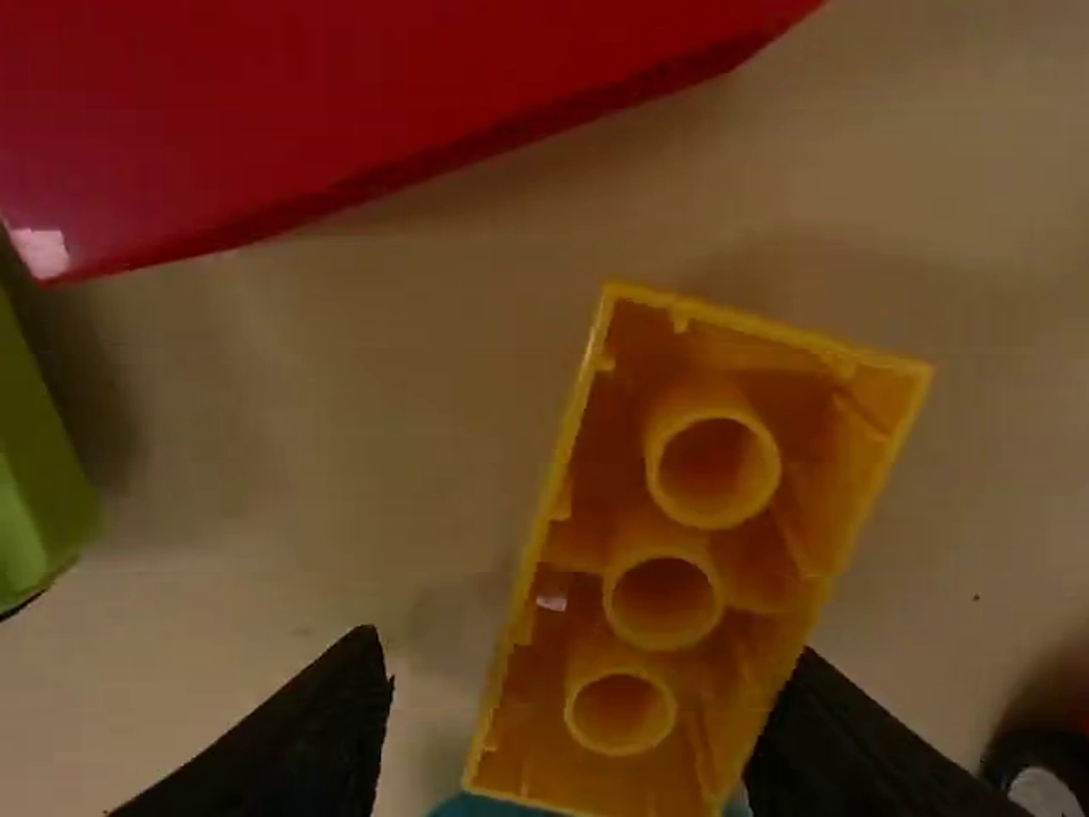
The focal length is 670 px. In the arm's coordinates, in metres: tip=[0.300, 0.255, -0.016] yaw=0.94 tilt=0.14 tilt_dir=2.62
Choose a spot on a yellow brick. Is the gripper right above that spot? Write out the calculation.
Yellow brick: pixel (666, 605)
Spot straight below the gripper: (562, 656)
Error right in the image: about 0.013 m
Error up in the image: about 0.017 m
Image right, in the arm's axes = (cos(yaw), sin(yaw)) = (cos(0.94), sin(0.94)) = (0.590, 0.808)
Image up, in the arm's axes = (-sin(yaw), cos(yaw)) = (-0.808, 0.590)
Move = error right * image right + error up * image up = 0.013 * (0.590, 0.808) + 0.017 * (-0.808, 0.590) = (-0.006, 0.021) m
Target = tip + move = (0.300, 0.255) + (-0.006, 0.021) = (0.294, 0.276) m
Distance to move = sqrt((-0.006)^2 + 0.021^2) = 0.022 m
Lined up (within 0.02 m)? 0.022 >= 0.02, so no
